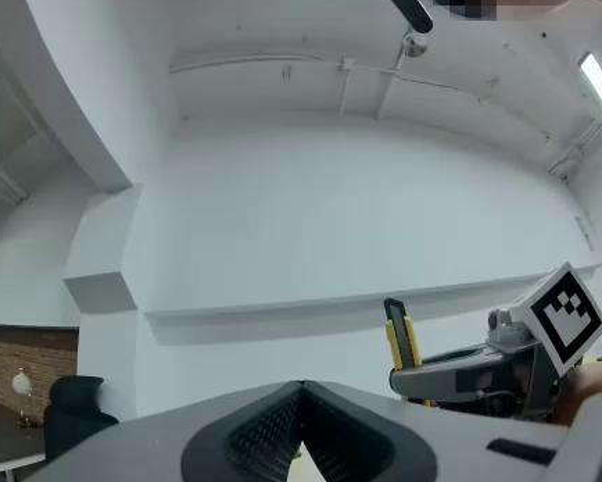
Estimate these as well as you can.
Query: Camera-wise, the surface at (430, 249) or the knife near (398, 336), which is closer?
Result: the knife near (398, 336)
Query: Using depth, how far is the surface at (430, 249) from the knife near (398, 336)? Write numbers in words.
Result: one hundred five centimetres
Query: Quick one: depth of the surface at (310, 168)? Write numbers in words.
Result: one hundred twenty-nine centimetres
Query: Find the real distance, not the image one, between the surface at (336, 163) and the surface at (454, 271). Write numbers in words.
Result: ninety-five centimetres
